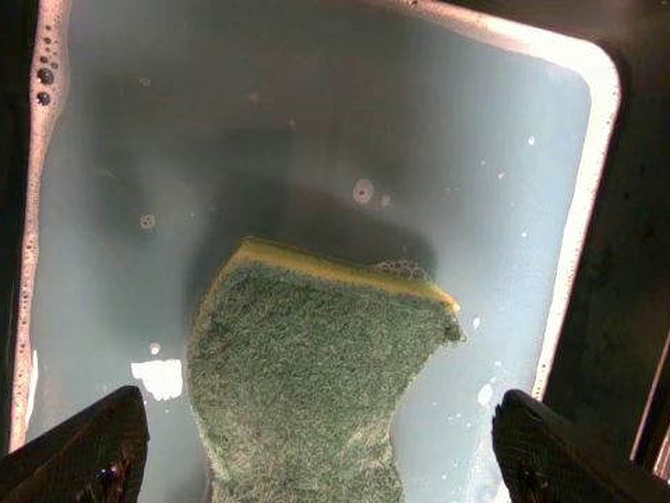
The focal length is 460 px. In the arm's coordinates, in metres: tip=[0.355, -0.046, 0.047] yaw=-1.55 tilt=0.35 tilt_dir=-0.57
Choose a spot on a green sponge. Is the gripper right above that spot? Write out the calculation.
Green sponge: pixel (320, 334)
Where the gripper would land: (298, 361)
Error right in the image ≈ 0.006 m
Error up in the image ≈ 0.007 m
Image right, in the arm's axes = (cos(yaw), sin(yaw)) = (cos(-1.55), sin(-1.55)) = (0.021, -1.000)
Image up, in the arm's axes = (-sin(yaw), cos(yaw)) = (1.000, 0.021)
Move = error right × image right + error up × image up = 0.006 × (0.021, -1.000) + 0.007 × (1.000, 0.021) = (0.007, -0.006) m
Goal = tip + move = (0.355, -0.046) + (0.007, -0.006) = (0.362, -0.052) m
Length of the move = √(0.007² + (-0.006)²) = 0.009 m
Lined up (within 0.02 m)? 0.009 < 0.02, so yes
